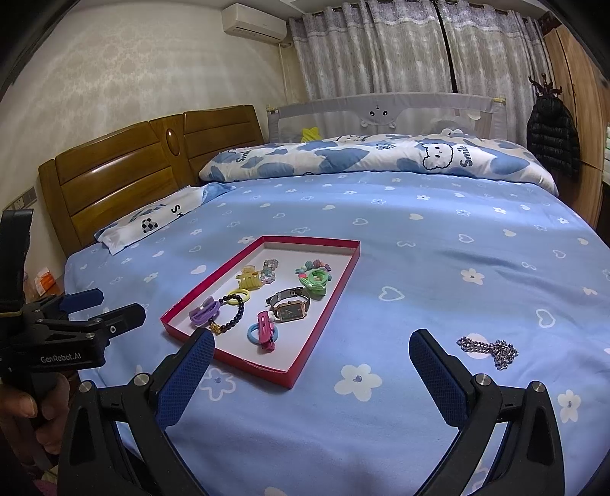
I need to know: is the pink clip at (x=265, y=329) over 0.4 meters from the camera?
no
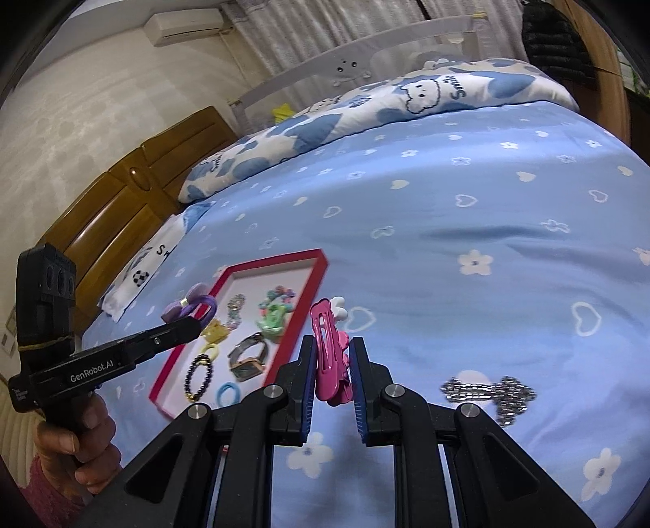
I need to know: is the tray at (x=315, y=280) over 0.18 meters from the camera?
yes
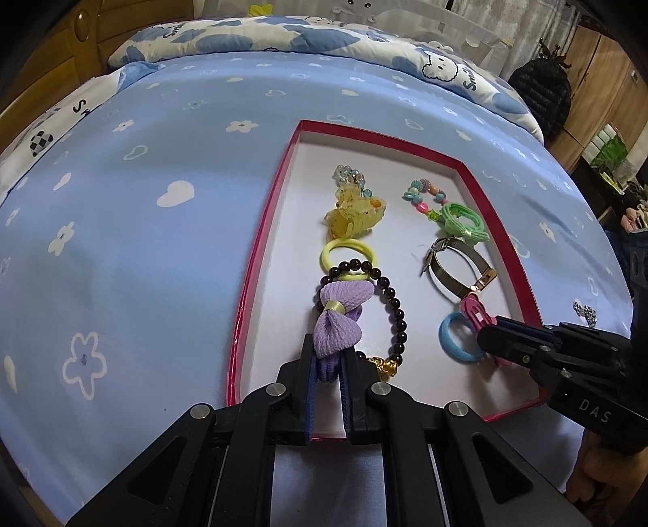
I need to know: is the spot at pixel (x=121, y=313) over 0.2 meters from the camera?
no
